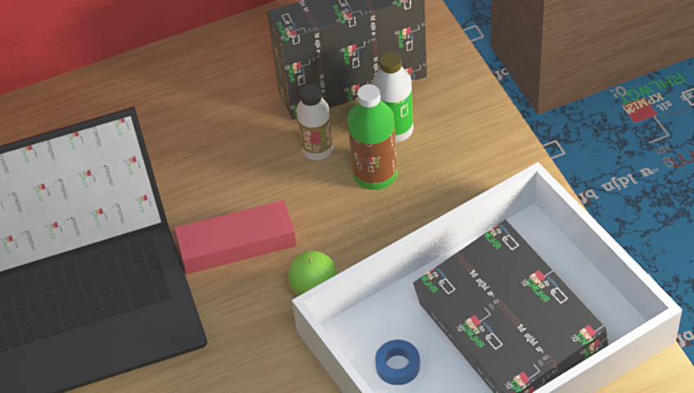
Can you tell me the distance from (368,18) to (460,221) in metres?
0.332

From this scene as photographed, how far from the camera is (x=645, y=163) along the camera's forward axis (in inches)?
126.00

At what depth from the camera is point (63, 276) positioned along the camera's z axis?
2045mm

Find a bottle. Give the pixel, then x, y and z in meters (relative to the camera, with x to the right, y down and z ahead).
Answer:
(314,124), at (-0.046, -0.103, 2.099)

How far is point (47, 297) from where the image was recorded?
202.3 centimetres

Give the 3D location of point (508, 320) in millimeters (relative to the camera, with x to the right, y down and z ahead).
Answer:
(207, 159, 1882)

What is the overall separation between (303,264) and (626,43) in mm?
1500

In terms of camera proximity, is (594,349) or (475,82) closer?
(594,349)

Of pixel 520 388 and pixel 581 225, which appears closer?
pixel 520 388

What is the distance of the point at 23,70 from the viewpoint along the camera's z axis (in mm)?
2268

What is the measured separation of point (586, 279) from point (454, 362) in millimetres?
222

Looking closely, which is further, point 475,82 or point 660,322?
point 475,82

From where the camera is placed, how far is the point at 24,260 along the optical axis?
2.050m

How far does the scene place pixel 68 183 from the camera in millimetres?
2009

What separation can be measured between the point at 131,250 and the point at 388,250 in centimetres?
37.3

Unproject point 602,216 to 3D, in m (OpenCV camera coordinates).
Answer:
(0.542, 0.042, 3.118)

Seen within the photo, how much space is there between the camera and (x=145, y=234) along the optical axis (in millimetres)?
2081

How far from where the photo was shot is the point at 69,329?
1.989 metres
